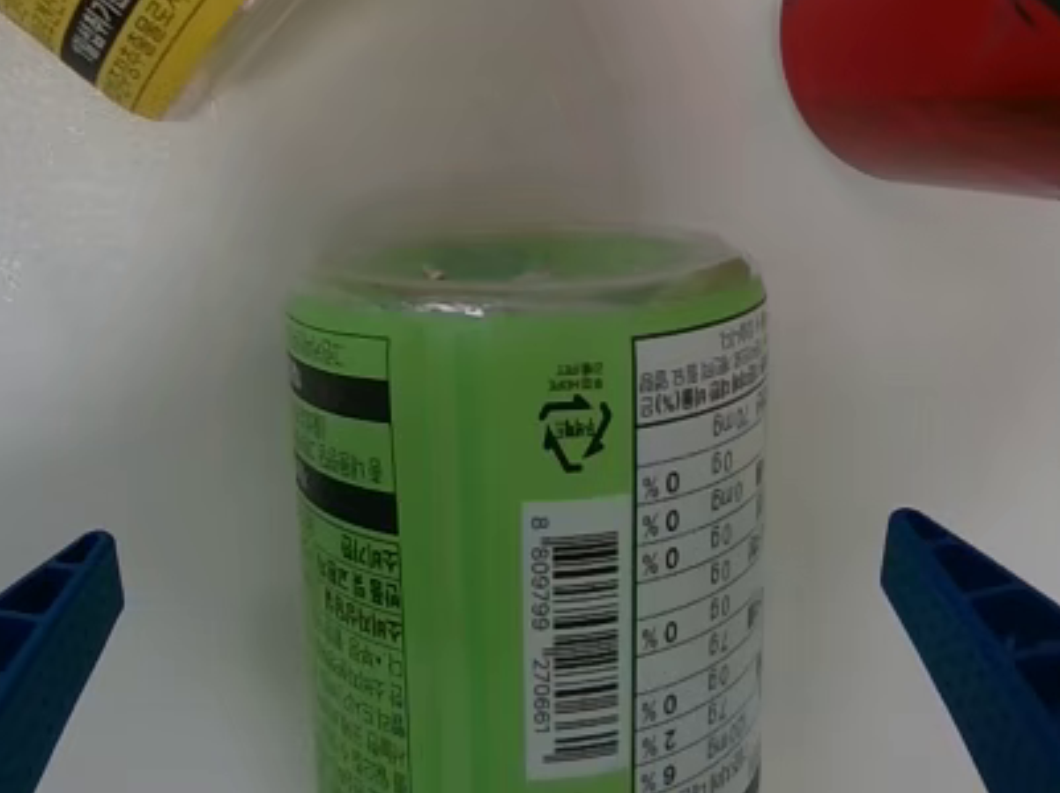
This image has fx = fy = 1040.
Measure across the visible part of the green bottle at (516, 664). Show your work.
True size ≈ 5.8 cm
Opposite edges: (310, 664), (759, 664)
Size in pixels = 759 − 310 = 449 px
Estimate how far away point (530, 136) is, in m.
0.171
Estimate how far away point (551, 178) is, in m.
0.173
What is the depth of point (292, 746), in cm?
17.8
